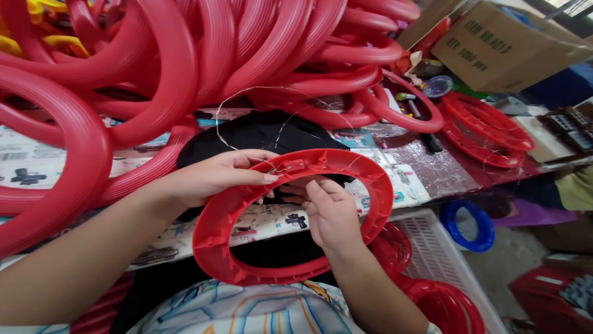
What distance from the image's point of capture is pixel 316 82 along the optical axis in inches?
12.09

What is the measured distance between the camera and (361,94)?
0.393 metres

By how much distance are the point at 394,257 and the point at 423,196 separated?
1.868ft

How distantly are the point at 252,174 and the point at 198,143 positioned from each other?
16.0 centimetres

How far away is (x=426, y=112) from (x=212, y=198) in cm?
56.3

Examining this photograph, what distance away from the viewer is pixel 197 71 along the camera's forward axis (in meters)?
0.220

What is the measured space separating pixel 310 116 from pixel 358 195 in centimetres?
21.3

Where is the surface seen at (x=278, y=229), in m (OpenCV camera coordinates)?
(-0.027, 0.122, 0.268)

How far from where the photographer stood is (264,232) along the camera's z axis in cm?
26.0

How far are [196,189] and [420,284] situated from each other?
3.423ft

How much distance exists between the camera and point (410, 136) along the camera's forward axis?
0.470m

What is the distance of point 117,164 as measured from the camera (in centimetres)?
24.4

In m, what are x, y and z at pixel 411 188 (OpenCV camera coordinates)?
(0.230, 0.057, 0.387)

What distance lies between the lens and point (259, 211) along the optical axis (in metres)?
0.269

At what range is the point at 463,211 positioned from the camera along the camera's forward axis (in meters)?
1.152

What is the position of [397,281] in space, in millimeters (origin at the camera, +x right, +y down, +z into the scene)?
(409, 615, 782)

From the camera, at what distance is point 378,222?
0.316 m
